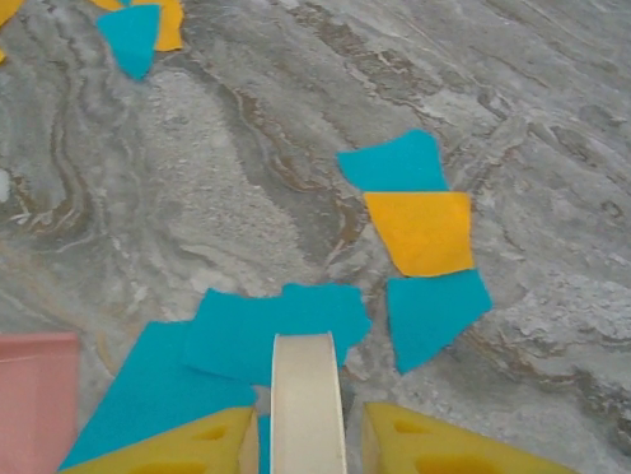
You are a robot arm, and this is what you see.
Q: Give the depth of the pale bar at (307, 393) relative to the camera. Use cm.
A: Its depth is about 9.1 cm.
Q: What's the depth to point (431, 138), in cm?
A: 33.0 cm, roughly.
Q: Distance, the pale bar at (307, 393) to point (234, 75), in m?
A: roughly 0.276 m
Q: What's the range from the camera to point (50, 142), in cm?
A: It's about 28.3 cm away.
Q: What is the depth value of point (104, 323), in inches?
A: I'd say 9.6 in.
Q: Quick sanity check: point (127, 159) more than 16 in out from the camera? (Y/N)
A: N.
